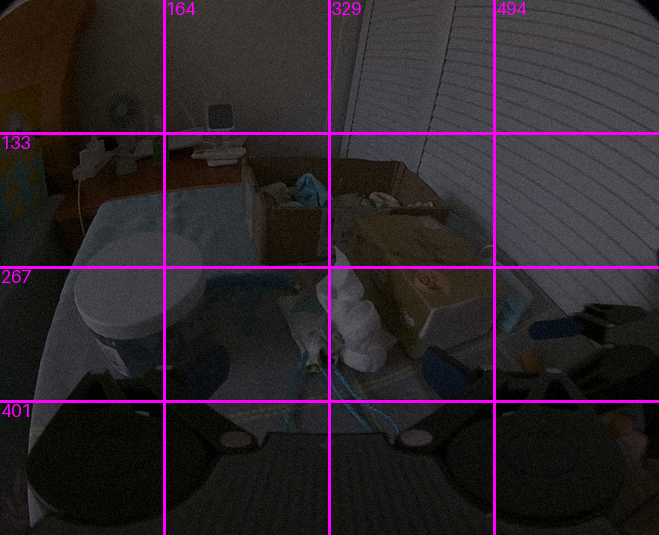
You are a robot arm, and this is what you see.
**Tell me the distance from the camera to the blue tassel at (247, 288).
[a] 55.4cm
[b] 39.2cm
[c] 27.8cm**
[c] 27.8cm

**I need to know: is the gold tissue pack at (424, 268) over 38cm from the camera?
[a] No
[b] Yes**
[a] No

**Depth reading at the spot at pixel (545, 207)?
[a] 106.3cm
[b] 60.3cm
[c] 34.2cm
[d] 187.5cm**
[c] 34.2cm

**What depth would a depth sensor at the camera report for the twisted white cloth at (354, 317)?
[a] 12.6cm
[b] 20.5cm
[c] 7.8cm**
[b] 20.5cm

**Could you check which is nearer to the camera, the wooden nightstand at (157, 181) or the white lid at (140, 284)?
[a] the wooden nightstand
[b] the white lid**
[b] the white lid

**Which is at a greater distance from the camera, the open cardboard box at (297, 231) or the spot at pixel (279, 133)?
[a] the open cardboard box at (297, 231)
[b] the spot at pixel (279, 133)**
[b] the spot at pixel (279, 133)

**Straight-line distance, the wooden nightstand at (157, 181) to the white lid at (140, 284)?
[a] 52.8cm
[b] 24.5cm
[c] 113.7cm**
[a] 52.8cm

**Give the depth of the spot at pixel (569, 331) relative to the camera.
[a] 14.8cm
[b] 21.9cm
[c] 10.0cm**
[b] 21.9cm

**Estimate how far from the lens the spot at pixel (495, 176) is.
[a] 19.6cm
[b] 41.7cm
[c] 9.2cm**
[b] 41.7cm

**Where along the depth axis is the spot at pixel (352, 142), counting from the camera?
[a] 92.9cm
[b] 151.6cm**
[a] 92.9cm

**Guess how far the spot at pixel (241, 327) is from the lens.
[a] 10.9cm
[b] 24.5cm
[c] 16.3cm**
[b] 24.5cm

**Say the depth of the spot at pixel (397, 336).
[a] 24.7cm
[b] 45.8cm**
[a] 24.7cm

